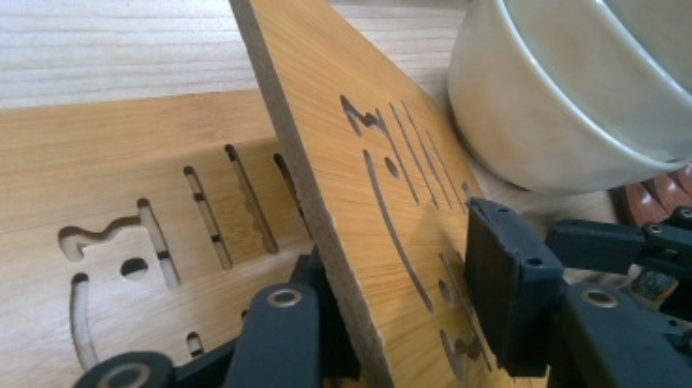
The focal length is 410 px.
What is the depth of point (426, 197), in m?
0.126
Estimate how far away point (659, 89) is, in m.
0.126
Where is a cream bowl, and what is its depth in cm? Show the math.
Location: (608, 75)
Opposite edges: (583, 111), (641, 45)
Apparent size = sqrt((641 - 583)**2 + (111 - 45)**2) = 88 px
True size ~ 2.7 cm
Distance = focal length * true size / apparent size = 410 * 2.7 / 88 = 12.6 cm
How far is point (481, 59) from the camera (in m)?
0.168
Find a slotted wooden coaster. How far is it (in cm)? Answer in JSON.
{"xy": [404, 203], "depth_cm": 10.0}
